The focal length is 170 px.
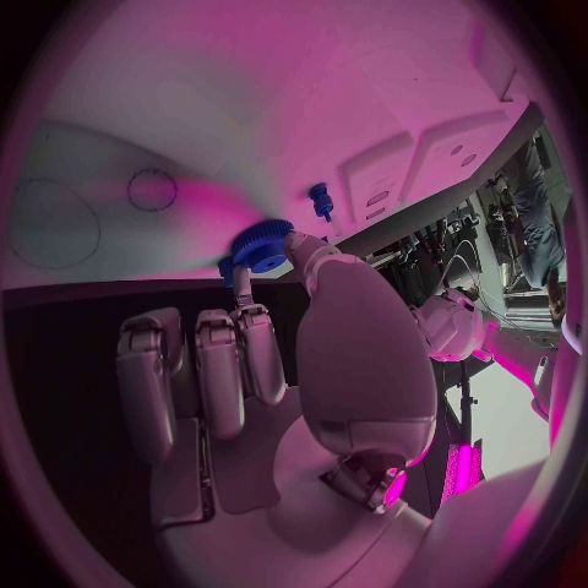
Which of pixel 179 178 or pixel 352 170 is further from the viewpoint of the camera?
pixel 352 170

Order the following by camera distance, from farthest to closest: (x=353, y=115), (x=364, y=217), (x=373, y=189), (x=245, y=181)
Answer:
(x=364, y=217)
(x=373, y=189)
(x=245, y=181)
(x=353, y=115)

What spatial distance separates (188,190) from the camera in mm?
67

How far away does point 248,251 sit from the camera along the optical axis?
5.40 inches

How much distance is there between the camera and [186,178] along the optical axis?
61 millimetres

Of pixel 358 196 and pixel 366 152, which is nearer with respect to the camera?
pixel 366 152

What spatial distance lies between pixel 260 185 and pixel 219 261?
90 millimetres

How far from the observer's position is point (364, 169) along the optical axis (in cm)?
9.1

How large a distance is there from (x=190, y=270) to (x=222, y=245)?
0.04 metres

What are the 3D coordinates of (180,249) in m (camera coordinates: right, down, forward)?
(-0.082, -0.027, 0.108)

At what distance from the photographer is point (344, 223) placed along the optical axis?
0.629 feet

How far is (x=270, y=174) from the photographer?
8.2cm

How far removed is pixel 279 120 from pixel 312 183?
0.05 m

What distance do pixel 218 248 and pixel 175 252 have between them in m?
0.04

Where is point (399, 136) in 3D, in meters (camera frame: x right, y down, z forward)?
(0.071, -0.081, 0.073)

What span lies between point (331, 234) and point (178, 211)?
0.18 m

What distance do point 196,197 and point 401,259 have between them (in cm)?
162.7

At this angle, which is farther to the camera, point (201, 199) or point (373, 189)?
point (373, 189)

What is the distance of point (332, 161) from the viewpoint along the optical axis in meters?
0.09

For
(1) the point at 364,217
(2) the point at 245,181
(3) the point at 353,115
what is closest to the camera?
(3) the point at 353,115

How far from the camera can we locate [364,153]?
0.09 metres

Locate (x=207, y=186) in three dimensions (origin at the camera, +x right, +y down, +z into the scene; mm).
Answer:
(-41, -44, 72)

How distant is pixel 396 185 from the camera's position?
121 mm
